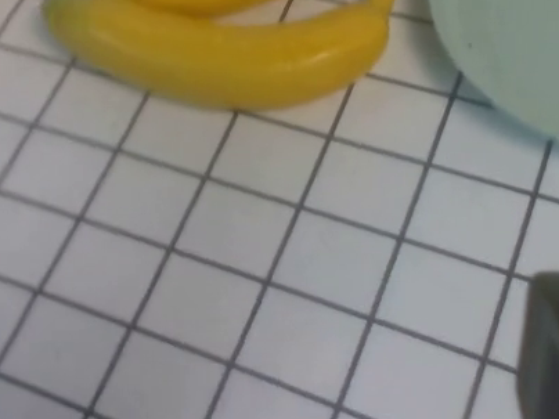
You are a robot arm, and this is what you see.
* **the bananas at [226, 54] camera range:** 388mm
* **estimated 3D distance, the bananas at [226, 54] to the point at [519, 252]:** 159mm
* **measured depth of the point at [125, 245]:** 391mm
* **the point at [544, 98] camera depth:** 389mm
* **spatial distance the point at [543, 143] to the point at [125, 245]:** 197mm
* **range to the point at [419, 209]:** 379mm
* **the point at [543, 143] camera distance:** 384mm
